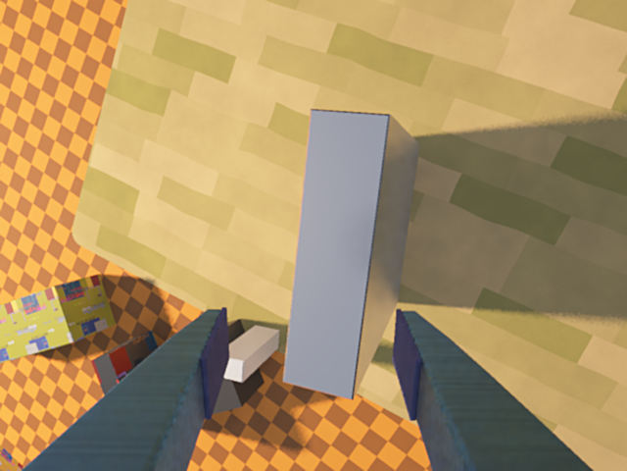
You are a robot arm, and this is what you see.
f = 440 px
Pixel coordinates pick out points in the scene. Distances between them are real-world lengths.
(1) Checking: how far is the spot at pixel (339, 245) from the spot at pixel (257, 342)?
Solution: Roughly 19.9 centimeters.
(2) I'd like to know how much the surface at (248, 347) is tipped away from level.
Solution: Roughly 90 deg.
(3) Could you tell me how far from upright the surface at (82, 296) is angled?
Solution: Roughly 0 deg.
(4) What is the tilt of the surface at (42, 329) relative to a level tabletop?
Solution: Roughly 0 deg.
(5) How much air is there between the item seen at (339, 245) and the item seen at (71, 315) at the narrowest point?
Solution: Roughly 26.0 centimeters.
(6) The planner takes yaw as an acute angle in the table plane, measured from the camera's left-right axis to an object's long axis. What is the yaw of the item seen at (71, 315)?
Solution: Roughly 19 deg.
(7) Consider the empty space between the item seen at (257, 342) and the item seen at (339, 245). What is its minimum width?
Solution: Roughly 8.0 centimeters.
